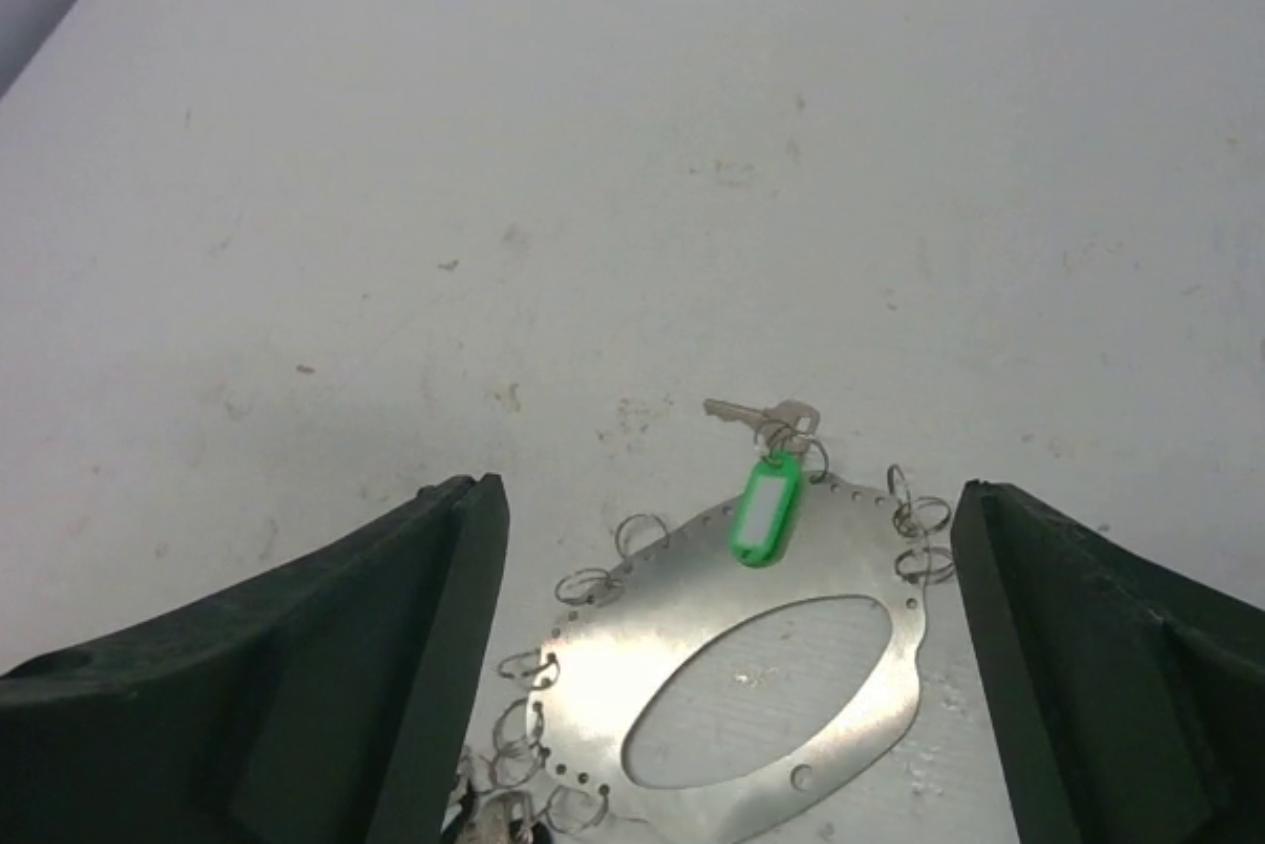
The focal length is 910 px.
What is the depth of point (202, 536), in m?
0.442
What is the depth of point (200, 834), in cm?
6.7
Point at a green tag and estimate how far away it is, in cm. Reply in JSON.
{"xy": [768, 498], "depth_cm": 37.8}
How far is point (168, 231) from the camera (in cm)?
55.8
